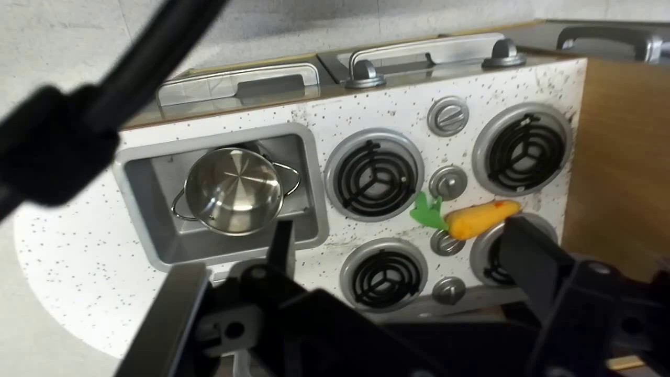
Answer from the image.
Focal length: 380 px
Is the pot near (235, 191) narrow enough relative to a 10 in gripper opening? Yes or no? yes
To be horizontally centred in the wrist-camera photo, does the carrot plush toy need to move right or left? left
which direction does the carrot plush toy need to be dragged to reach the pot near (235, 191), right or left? left
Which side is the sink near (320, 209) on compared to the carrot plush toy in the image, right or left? left
